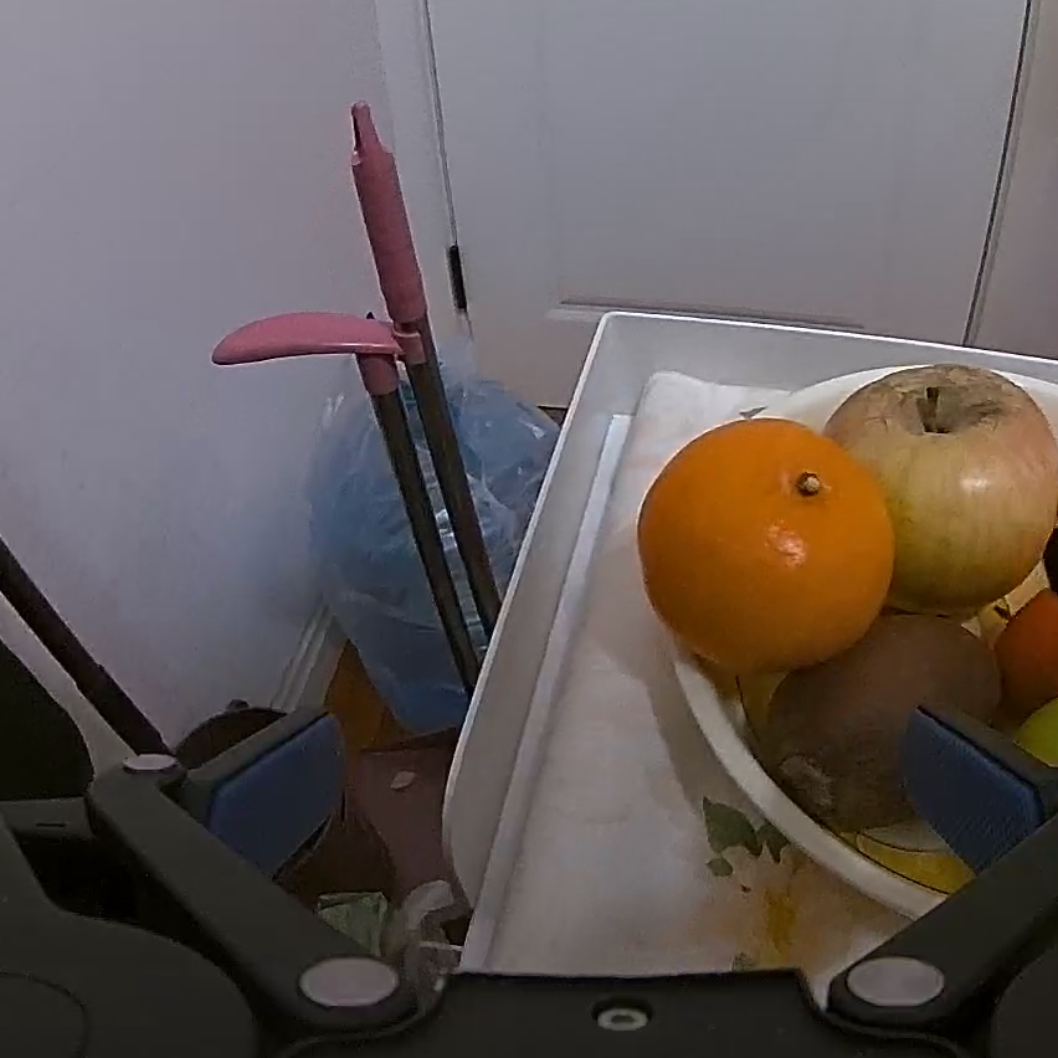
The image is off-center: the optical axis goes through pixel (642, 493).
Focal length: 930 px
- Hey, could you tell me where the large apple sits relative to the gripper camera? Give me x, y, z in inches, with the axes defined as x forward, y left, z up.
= (9.0, -3.4, 0.7)
